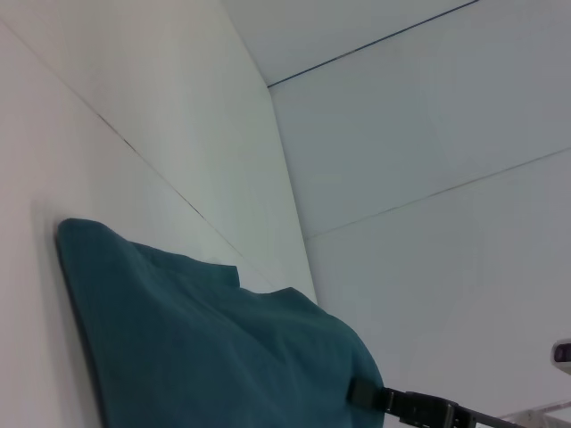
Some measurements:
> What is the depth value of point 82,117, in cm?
The depth is 37.2cm.
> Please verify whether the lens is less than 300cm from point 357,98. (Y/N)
Y.
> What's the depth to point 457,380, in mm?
I'd say 809mm.
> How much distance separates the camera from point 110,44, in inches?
Depth: 18.1in.
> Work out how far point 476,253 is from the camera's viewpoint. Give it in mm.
Looks like 900mm.
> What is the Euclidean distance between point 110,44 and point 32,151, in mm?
About 189mm, straight-line.
